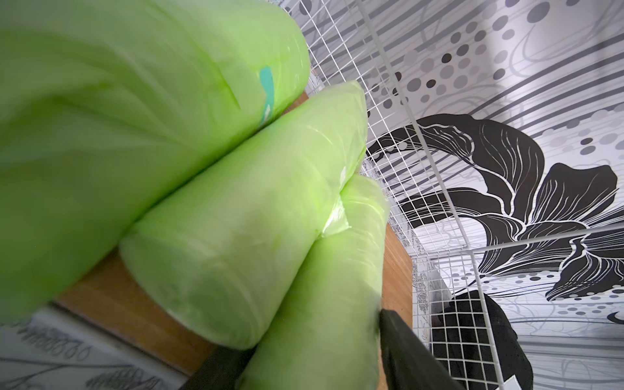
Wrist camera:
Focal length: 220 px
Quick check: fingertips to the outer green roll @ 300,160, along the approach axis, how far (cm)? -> 2.2
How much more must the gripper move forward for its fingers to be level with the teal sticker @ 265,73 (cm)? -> 3.5
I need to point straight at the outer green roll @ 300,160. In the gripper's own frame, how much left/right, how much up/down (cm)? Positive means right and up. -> (-0.6, +6.0)
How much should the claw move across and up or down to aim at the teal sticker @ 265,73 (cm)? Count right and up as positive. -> (-2.0, +8.9)
